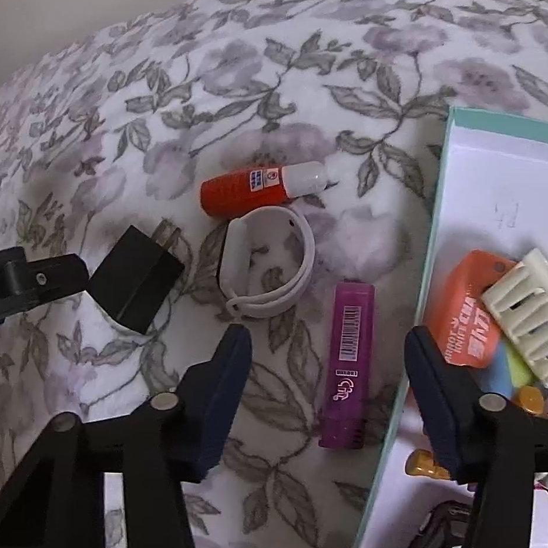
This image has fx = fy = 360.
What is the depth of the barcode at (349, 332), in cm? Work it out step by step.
True span: about 2.6 cm
Opposite edges: (347, 360), (352, 306)
Span in pixels = sqrt((352 - 347)^2 + (360 - 306)^2) = 54 px
Depth = focal length * true span / span in pixels = 360 * 2.6 / 54 = 17.3 cm
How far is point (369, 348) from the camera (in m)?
0.161
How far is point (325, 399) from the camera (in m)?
0.153
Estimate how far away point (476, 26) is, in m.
0.264
